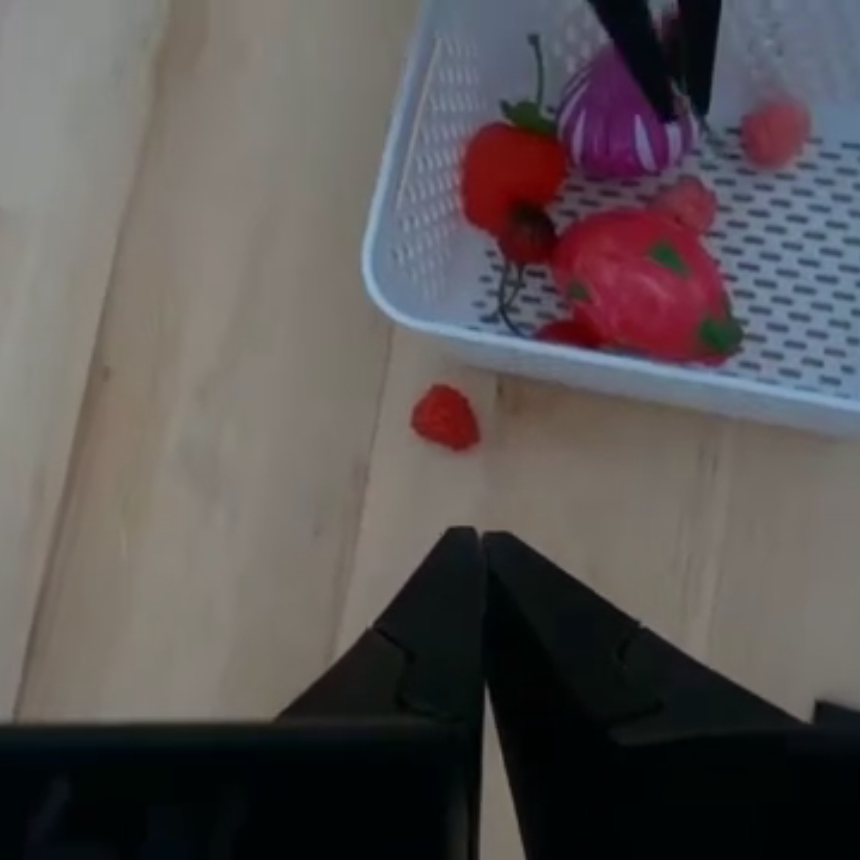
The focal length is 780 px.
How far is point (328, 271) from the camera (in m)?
0.340
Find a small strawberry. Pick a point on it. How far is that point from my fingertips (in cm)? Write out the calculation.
Where the fingertips would meet: pixel (480, 573), depth: about 11.0 cm
Small strawberry: pixel (443, 419), depth: about 30.7 cm
Forward = object depth - fingertip depth = 30.7 - 11.0 = 19.7 cm
Right of the fingertips: about 0.3 cm
Down from the fingertips: about -2.7 cm
Straight-line distance = sqrt(forward^2 + right^2 + down^2) = sqrt(19.7^2 + 0.3^2 + (-2.7)^2) = 19.9 cm
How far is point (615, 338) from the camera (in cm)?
27.5
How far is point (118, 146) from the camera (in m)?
0.369
